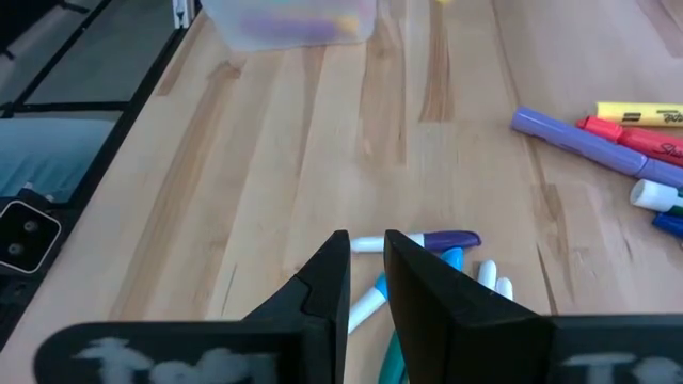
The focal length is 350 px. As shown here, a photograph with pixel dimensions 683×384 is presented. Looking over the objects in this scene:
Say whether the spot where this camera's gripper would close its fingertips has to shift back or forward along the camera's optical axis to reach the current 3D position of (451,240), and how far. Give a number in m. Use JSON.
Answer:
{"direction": "forward", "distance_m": 0.123}

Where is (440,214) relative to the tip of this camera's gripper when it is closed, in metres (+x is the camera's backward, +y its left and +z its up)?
(-0.146, -0.064, 0.002)

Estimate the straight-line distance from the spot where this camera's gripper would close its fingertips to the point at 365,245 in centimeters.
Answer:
13.3

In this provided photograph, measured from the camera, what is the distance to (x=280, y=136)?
1.045ft

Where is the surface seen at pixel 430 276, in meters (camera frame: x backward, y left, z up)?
(-0.075, -0.020, -0.018)

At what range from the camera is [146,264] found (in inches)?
10.30

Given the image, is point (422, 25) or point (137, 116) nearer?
point (137, 116)

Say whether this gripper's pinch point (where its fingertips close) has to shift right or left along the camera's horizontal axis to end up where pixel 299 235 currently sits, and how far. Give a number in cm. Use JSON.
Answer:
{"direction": "left", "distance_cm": 4.0}

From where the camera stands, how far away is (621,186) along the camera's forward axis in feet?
0.82

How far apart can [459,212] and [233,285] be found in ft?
0.56

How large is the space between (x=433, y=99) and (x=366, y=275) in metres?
0.18

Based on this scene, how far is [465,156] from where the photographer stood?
0.28 metres

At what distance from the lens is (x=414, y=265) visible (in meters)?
0.08

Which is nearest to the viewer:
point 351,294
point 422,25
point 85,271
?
point 351,294

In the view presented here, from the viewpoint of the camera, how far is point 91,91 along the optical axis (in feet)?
5.72

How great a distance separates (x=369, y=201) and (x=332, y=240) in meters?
0.17

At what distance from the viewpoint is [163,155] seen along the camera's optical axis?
0.32 metres

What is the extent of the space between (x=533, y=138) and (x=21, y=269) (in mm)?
400

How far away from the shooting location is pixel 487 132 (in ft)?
0.96

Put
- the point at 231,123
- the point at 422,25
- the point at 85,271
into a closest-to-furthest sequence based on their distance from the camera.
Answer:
the point at 85,271 < the point at 231,123 < the point at 422,25

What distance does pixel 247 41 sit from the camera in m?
0.39

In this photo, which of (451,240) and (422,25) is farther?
(422,25)

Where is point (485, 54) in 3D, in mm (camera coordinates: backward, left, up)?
(-346, -146, 137)

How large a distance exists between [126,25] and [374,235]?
96.95 inches

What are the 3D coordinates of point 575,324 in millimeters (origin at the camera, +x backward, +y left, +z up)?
(-36, -25, -14)

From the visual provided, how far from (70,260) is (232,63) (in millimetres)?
248

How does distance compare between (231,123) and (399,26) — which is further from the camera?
(399,26)
